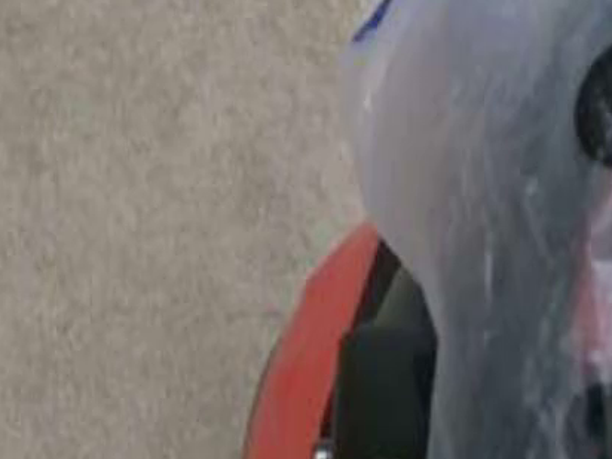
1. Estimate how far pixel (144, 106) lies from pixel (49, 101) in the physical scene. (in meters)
0.055 meters
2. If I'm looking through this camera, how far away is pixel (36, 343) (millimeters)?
424 millimeters
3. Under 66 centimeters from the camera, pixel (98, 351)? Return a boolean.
True
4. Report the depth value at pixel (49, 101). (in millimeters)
459 millimeters
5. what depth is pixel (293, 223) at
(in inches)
18.7 inches
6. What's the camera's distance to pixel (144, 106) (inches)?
18.6 inches
